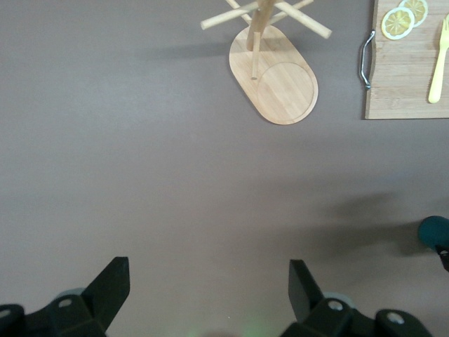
**Question:** how far do my fingers have to go to hit the wooden dowel at (307, 21), each way
[inches] Round it. Format: JSON Positive means left and up and forward.
**Answer:** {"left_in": -4, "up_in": 9, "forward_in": 6}

